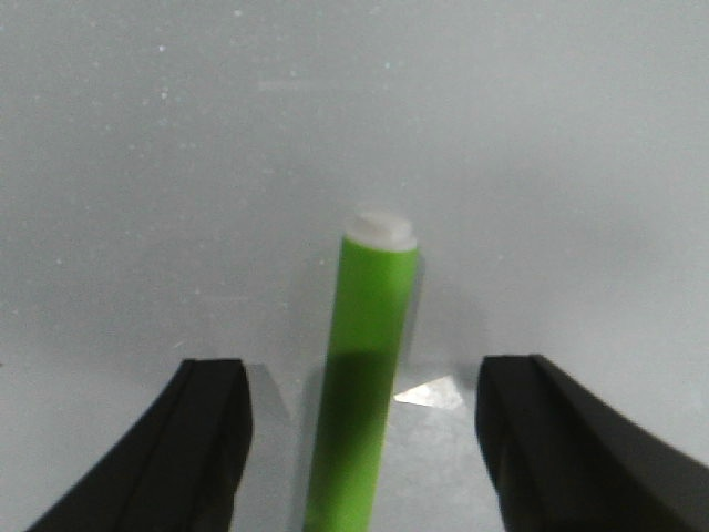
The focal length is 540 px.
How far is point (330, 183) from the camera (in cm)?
11.9
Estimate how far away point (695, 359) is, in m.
0.130
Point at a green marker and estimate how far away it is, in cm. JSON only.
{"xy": [378, 254], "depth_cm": 10.7}
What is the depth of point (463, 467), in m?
0.136
